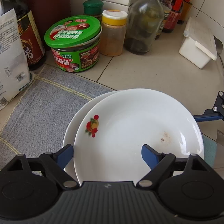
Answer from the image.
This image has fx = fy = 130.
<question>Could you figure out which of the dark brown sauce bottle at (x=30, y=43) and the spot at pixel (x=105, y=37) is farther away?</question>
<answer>The spot at pixel (x=105, y=37)</answer>
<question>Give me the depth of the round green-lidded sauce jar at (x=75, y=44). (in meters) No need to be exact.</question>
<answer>0.17 metres</answer>
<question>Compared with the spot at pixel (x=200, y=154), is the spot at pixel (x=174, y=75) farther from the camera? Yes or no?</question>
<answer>Yes</answer>
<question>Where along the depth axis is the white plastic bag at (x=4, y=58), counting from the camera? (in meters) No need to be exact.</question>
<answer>0.14 metres</answer>
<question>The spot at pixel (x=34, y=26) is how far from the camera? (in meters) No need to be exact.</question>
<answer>0.16 metres</answer>
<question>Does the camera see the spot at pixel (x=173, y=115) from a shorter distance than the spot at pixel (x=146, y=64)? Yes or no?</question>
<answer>Yes</answer>
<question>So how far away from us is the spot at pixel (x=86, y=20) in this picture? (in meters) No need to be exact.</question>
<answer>0.19 metres</answer>
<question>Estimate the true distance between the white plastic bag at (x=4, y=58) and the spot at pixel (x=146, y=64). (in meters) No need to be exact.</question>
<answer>0.28 metres</answer>
